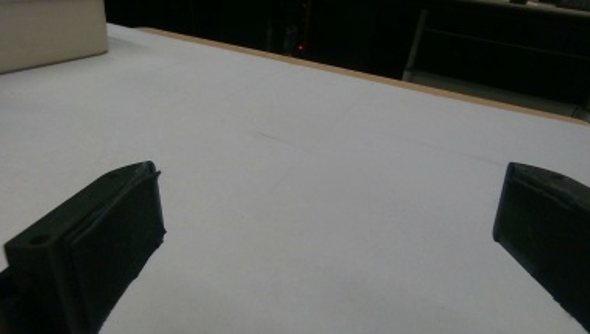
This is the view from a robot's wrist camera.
Which is farther from the spot the photo was taken from, the basket or pixel (445, 3)? Tell me briefly. Write 'n/a' for anything that's not in the picture.
The more distant is pixel (445, 3).
Work out which of pixel (286, 86) and pixel (47, 117) is closer to the camera. Tell me briefly.
I'd say pixel (47, 117).
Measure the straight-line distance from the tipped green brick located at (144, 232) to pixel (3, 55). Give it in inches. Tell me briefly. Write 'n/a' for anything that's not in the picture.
n/a
How far is pixel (469, 217) away from pixel (180, 316) (inches)? Tell me briefly.
Around 7.1 inches.
